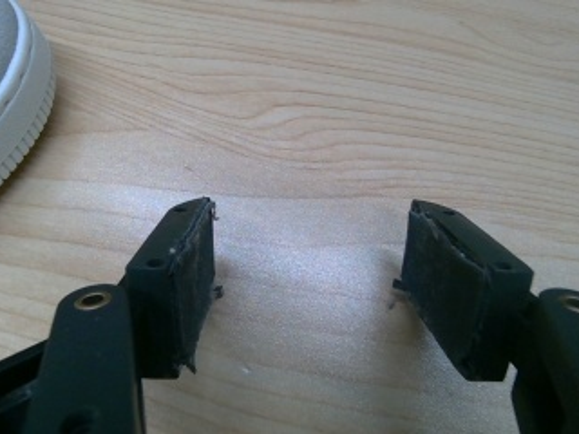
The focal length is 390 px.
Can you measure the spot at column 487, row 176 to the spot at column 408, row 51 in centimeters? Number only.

6.2

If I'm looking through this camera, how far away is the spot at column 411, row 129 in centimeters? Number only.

13.6

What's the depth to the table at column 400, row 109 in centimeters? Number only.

14.0

